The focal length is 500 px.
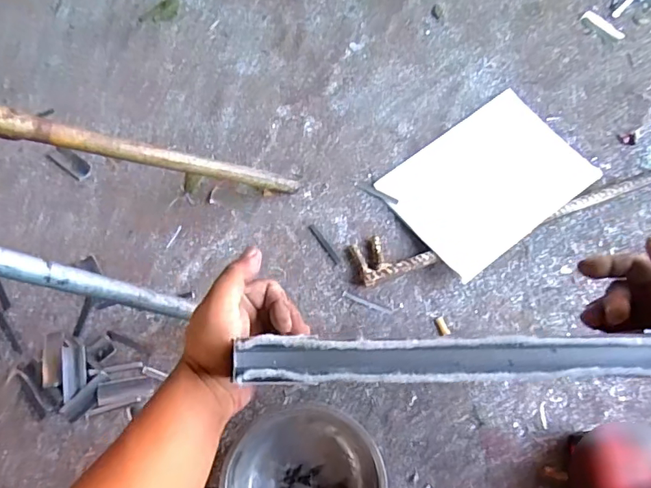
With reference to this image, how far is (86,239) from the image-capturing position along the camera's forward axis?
78.4 centimetres

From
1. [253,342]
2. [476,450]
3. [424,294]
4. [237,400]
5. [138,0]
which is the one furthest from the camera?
[138,0]

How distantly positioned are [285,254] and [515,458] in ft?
1.429

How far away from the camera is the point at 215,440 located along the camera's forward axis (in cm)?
39.9

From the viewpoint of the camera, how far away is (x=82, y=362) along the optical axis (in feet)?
2.346

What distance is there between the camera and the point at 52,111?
2.744 feet

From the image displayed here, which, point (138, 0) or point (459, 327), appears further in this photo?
point (138, 0)

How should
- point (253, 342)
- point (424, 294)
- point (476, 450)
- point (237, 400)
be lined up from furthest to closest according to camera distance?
point (424, 294) → point (476, 450) → point (237, 400) → point (253, 342)

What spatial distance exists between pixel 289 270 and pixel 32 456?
44.9cm

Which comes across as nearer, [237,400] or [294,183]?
[237,400]

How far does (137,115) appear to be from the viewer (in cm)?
84.9

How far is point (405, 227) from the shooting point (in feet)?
2.565

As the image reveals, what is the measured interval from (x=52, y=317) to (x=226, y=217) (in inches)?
11.80

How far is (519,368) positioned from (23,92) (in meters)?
0.901

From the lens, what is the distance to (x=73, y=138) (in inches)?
20.63

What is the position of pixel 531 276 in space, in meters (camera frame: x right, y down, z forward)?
(0.317, 0.050, 0.765)

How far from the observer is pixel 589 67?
2.884 ft

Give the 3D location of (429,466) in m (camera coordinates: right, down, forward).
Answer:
(0.143, 0.307, 0.682)

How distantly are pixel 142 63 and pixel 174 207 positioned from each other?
0.961 feet

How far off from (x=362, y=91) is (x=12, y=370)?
0.704 meters

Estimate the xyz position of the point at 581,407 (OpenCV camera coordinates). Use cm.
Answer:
(36.3, 23.3, 70.5)

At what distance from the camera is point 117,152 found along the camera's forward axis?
1.848 ft

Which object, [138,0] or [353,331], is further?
[138,0]
